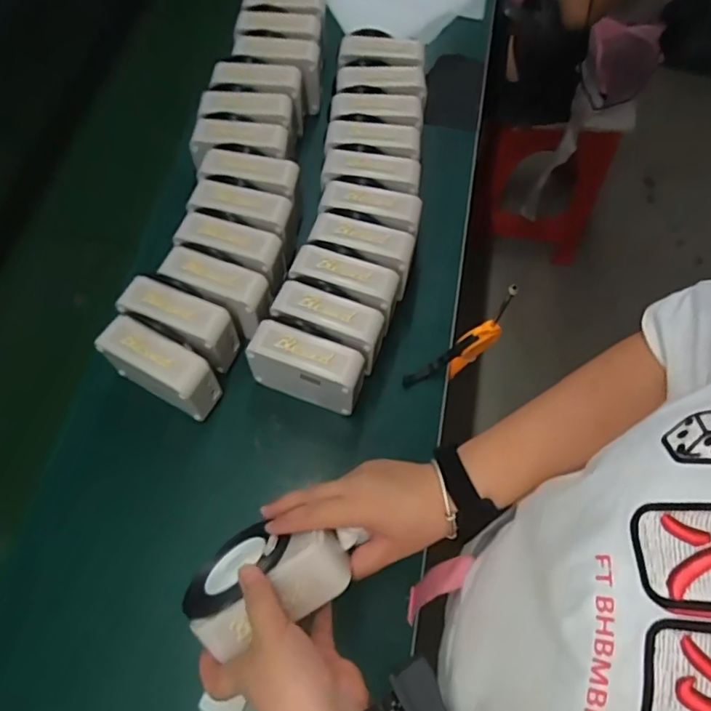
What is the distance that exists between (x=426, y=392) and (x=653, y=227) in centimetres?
128.7

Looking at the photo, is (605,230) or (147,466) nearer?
(147,466)

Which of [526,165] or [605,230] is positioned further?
[605,230]

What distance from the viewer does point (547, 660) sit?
0.241 metres

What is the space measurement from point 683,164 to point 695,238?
0.720ft

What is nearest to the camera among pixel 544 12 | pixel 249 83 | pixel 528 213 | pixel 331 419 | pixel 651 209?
pixel 331 419

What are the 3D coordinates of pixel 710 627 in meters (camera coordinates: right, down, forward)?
(0.128, 0.098, 0.194)

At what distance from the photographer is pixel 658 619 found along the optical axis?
0.209 m

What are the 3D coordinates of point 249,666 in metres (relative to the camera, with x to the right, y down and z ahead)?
(-0.070, 0.206, 0.358)

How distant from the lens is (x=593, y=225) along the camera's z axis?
4.993 ft

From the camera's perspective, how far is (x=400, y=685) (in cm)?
34.4

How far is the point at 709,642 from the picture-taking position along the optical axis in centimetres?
19.3

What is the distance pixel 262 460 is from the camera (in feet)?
2.069

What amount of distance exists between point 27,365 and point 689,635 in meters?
0.733

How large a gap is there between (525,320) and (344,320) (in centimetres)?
114.7

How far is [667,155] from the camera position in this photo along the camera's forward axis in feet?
5.100

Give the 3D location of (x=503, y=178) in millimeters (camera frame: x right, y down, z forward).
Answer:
(364, -435, 1326)

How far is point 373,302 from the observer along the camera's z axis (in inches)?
23.92

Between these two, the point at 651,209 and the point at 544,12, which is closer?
the point at 544,12

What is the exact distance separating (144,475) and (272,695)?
0.426 m

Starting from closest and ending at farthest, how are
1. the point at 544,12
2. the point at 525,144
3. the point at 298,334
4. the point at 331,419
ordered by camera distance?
the point at 298,334 → the point at 331,419 → the point at 544,12 → the point at 525,144

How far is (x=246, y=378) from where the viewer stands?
660 mm

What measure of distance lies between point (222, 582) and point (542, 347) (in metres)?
1.395
